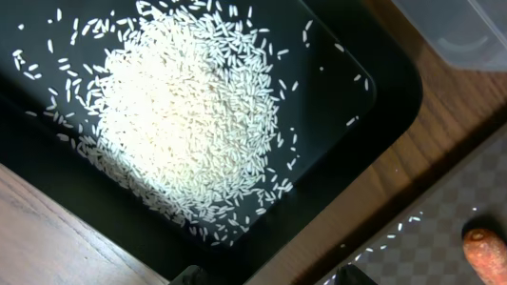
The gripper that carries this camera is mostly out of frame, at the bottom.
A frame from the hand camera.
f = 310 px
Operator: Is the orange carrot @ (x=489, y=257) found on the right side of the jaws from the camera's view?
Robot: yep
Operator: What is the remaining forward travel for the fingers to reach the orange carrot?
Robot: 9.6cm
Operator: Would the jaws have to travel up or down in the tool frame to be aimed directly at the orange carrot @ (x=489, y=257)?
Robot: down
